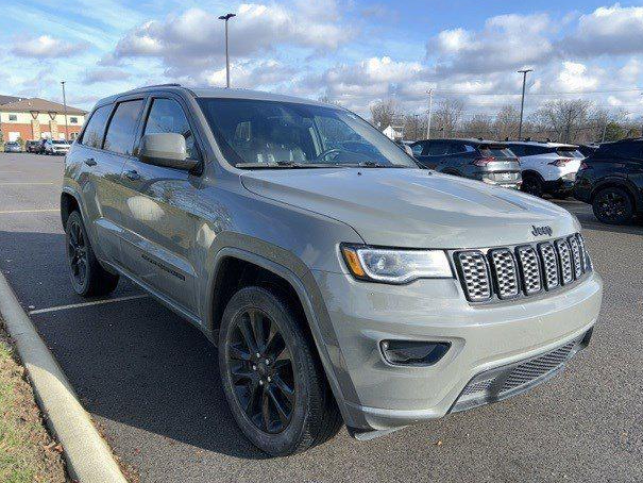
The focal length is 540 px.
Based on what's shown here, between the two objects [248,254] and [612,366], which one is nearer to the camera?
[248,254]

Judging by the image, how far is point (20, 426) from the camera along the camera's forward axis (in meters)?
2.83

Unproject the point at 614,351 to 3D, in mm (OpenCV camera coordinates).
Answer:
(2272, 852, 4192)

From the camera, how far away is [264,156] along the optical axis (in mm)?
3364

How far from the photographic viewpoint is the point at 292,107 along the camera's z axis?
4.00m

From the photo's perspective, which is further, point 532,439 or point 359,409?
point 532,439

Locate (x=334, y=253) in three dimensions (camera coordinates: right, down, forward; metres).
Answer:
(0.05, 0.05, 2.26)

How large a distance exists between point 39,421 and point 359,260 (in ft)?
6.57

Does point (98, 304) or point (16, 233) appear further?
point (16, 233)

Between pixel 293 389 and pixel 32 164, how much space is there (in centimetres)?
3404

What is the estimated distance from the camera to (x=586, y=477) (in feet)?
8.65

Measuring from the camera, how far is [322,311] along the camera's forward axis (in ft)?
7.47

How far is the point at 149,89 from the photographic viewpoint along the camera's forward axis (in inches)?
166

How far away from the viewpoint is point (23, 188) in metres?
16.1

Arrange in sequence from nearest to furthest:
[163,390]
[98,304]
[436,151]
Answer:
1. [163,390]
2. [98,304]
3. [436,151]

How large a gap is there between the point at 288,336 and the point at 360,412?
1.55 feet

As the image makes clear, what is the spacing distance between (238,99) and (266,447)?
2307 mm

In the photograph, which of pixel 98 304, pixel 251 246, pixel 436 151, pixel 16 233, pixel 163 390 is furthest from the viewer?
pixel 436 151

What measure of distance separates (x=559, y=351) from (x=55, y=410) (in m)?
2.68

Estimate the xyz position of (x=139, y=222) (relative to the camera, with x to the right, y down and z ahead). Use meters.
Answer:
(-1.28, -0.13, 3.83)

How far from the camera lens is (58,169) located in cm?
2648

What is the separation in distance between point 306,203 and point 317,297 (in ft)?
1.63

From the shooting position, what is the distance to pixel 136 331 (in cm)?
446
